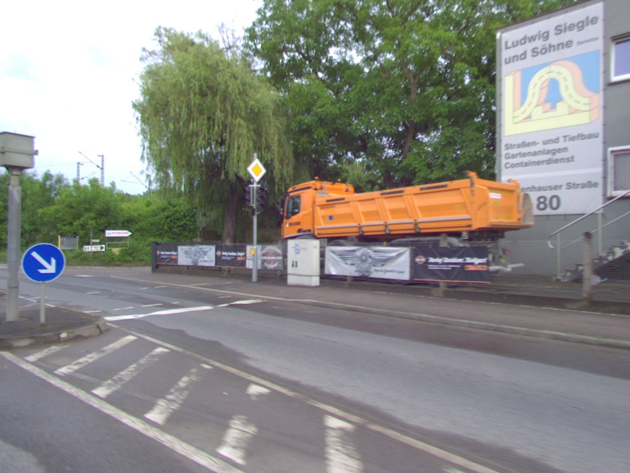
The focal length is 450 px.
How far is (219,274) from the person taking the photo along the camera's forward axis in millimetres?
17542

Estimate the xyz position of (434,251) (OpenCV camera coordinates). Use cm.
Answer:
(290, 36, 1091)

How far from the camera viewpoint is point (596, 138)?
42.3 ft

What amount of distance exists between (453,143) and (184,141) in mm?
11927

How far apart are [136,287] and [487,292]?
11408 mm

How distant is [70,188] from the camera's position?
3607 cm

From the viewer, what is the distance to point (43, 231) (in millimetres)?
39851

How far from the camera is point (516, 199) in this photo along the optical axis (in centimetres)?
1260

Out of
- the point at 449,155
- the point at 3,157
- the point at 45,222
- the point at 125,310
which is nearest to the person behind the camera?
the point at 3,157

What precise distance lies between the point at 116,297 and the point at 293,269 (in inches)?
204

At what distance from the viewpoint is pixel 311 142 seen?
21712 millimetres

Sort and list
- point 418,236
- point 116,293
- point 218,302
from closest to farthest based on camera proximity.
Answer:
point 218,302
point 418,236
point 116,293

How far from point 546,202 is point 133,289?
13709 mm

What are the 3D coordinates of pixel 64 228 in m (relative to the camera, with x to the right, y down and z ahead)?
(-20.60, -0.68, 38.12)

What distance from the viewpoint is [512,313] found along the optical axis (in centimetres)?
854

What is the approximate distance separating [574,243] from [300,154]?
12.7 m

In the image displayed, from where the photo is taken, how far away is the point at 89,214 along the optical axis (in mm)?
39864

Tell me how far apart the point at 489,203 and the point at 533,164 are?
460cm

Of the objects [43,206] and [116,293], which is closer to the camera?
[116,293]

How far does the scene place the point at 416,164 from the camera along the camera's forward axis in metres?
19.9

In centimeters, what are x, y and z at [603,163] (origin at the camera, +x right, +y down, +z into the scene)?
(833, -203, 1277)

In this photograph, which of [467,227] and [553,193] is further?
[553,193]
